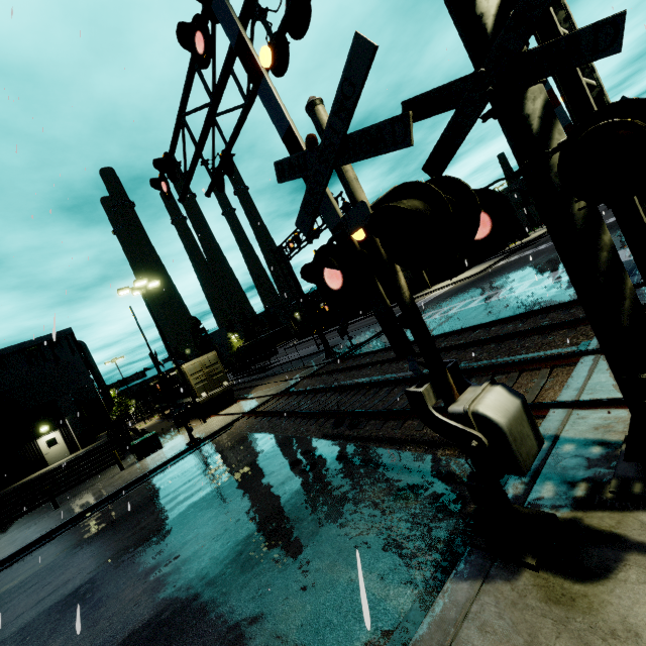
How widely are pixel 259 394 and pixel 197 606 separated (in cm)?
1725

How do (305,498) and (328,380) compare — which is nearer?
(305,498)

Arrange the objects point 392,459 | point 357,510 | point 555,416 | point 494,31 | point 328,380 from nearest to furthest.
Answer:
point 494,31 < point 555,416 < point 357,510 < point 392,459 < point 328,380

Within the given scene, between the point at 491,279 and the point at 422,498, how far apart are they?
26004 mm

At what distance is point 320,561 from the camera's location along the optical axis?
4.89 meters

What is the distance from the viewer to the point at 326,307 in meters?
24.1

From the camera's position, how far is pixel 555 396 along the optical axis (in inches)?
239

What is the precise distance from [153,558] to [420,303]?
31.3 m

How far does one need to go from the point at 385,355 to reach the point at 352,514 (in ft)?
37.2

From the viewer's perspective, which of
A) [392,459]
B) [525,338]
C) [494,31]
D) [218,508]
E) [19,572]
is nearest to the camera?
[494,31]

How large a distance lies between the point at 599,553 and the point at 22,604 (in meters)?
12.5

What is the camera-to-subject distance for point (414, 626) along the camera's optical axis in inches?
131

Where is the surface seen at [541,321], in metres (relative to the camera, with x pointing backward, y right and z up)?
(-10.41, 7.05, 0.05)

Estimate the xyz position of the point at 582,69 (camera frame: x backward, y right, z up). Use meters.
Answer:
(-3.12, 2.51, 2.45)

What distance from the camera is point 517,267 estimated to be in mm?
26266

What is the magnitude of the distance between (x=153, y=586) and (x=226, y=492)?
2940mm

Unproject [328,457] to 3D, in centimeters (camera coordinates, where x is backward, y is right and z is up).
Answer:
(-825, 14, -344)

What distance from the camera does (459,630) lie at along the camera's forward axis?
9.55 ft

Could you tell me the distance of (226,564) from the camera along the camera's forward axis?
19.3 feet

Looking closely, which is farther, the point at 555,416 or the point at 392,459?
the point at 392,459

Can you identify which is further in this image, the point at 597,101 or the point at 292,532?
the point at 292,532

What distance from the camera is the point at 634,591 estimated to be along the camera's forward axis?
2607 mm

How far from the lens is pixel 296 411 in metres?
12.8
